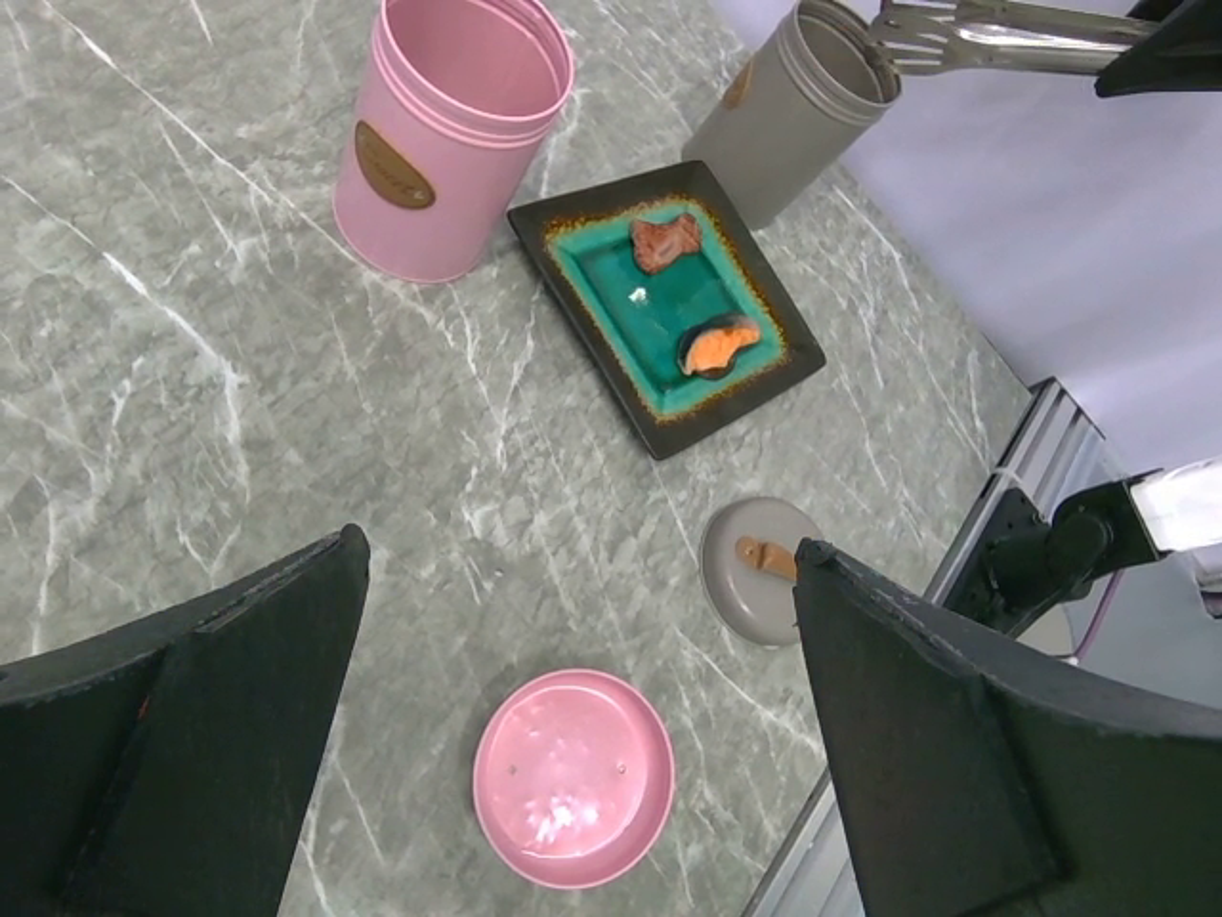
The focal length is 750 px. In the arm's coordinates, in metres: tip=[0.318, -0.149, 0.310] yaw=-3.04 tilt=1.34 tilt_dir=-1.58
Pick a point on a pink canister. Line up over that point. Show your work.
Pink canister: pixel (468, 77)
Going straight down, the gripper lands at: (353, 705)
Gap right in the image: about -0.002 m
Gap up in the image: about 0.357 m
Image right, in the arm's axes = (cos(yaw), sin(yaw)) = (cos(-3.04), sin(-3.04)) = (-0.995, -0.101)
Image up, in the arm's axes = (-sin(yaw), cos(yaw)) = (0.101, -0.995)
Move = gap right * image right + gap up * image up = -0.002 * (-0.995, -0.101) + 0.357 * (0.101, -0.995) = (0.038, -0.355) m
Goal = tip + move = (0.318, -0.149) + (0.038, -0.355) = (0.356, -0.504) m
Distance to move = sqrt(0.038^2 + (-0.355)^2) = 0.357 m
Lined up before moving (within 0.02 m)? 0.357 >= 0.02, so no
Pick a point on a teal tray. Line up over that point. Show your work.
Teal tray: pixel (631, 314)
Going straight down, the gripper lands at: (353, 705)
Gap right in the image: about 0.155 m
Gap up in the image: about 0.290 m
Image right, in the arm's axes = (cos(yaw), sin(yaw)) = (cos(-3.04), sin(-3.04)) = (-0.995, -0.101)
Image up, in the arm's axes = (-sin(yaw), cos(yaw)) = (0.101, -0.995)
Move = gap right * image right + gap up * image up = 0.155 * (-0.995, -0.101) + 0.290 * (0.101, -0.995) = (-0.125, -0.304) m
Goal = tip + move = (0.318, -0.149) + (-0.125, -0.304) = (0.193, -0.453) m
Distance to move = sqrt((-0.125)^2 + (-0.304)^2) = 0.329 m
Lined up before moving (within 0.02 m)? 0.329 >= 0.02, so no
